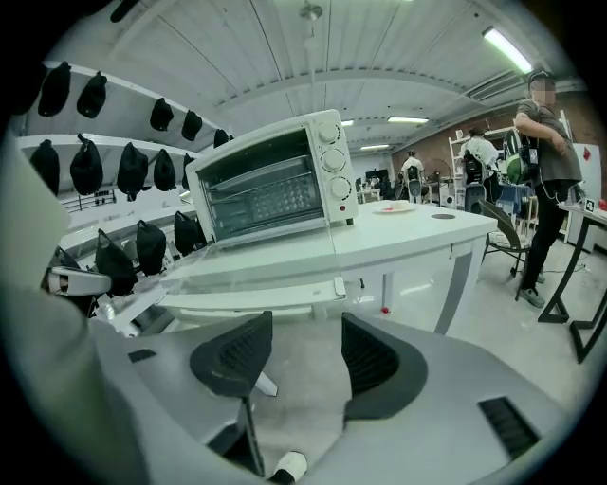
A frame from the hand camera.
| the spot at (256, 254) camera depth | 26.9 cm |
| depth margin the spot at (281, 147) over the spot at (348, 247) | 11.0 cm |
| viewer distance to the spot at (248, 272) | 21.3 cm |
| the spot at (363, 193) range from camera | 428.3 cm |
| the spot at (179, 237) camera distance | 68.2 cm |
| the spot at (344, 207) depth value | 30.7 cm |
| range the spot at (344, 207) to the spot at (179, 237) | 90.7 cm |
